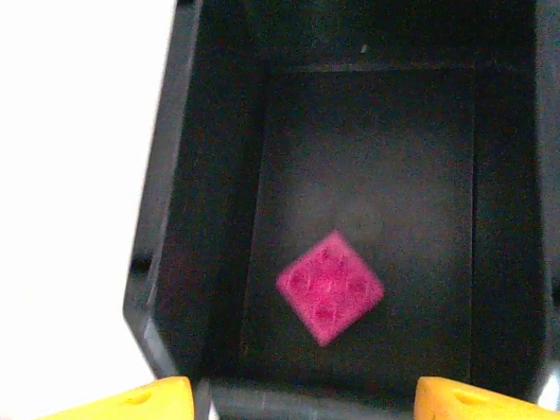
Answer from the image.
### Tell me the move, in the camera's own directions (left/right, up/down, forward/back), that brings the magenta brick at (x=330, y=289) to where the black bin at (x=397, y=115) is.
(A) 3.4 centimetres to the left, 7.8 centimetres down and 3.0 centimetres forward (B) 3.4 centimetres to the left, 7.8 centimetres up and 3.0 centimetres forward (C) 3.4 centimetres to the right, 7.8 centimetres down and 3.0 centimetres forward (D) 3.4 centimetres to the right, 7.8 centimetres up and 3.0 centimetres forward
D

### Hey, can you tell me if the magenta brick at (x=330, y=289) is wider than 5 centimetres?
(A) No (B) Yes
A

